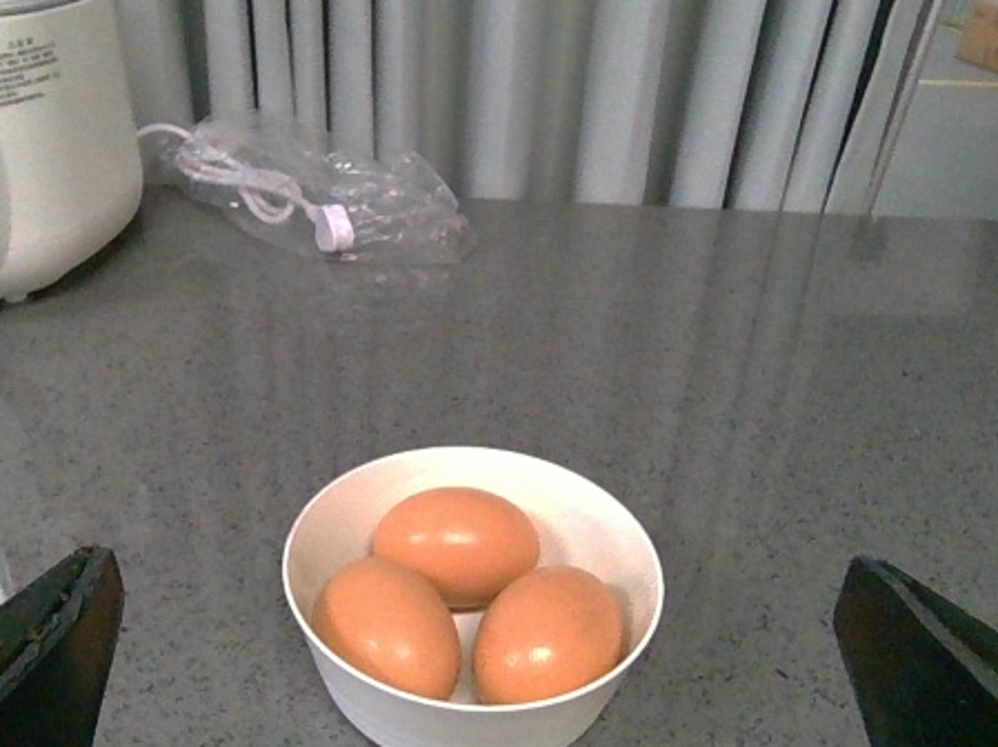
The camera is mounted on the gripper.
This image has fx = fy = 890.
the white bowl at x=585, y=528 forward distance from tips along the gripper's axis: 0.167 m
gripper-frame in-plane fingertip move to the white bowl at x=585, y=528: Right 0.059 m, then down 0.129 m
